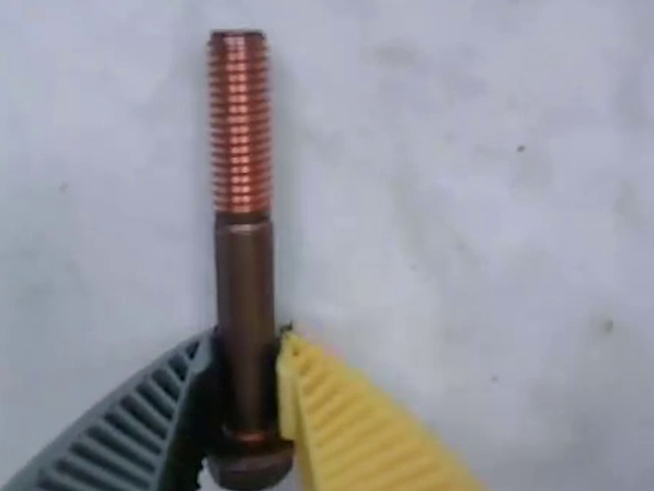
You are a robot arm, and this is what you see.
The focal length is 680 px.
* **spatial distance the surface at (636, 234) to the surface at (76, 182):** 9.8 cm
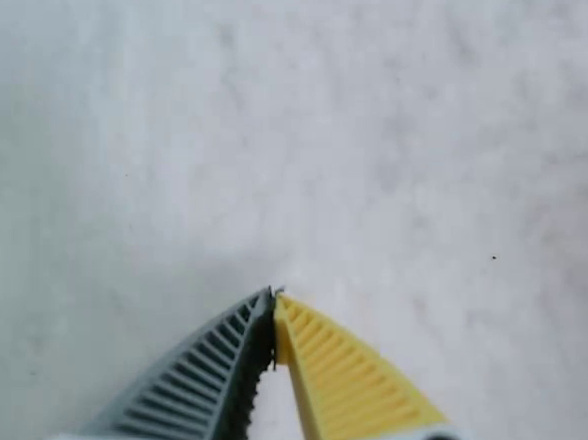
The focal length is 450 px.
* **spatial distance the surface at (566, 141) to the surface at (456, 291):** 6.5 cm
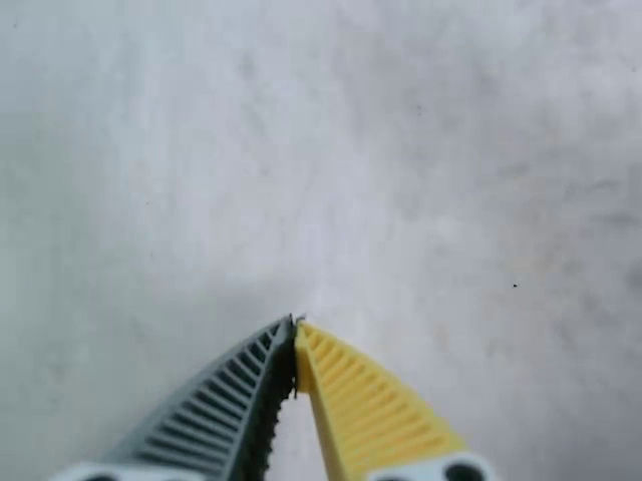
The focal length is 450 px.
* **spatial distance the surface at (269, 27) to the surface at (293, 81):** 2.4 cm
